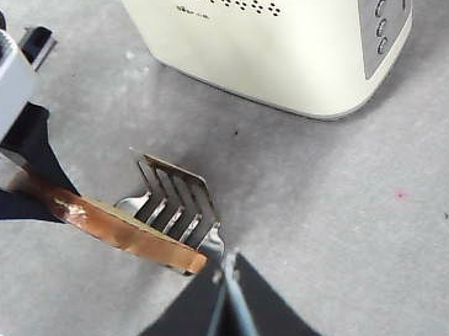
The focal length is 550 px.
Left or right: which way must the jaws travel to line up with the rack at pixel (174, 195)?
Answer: My answer: left.
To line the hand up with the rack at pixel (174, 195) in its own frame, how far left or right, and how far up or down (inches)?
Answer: It's 1.9 inches left and 5.2 inches down in the gripper's frame.
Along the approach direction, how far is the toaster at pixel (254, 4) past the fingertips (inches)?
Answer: Close to 11.4 inches.
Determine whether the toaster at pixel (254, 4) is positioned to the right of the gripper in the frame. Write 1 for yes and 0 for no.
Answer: 1
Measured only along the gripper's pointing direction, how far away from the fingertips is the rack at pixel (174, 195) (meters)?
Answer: 0.342 meters in the pointing direction.
